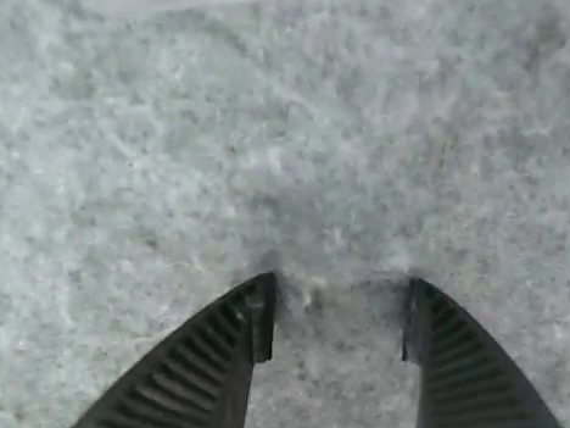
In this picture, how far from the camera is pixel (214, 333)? 11.0 cm
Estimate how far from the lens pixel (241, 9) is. 11.4 cm
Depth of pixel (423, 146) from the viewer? 12.1 cm
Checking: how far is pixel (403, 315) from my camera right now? 13.3 cm
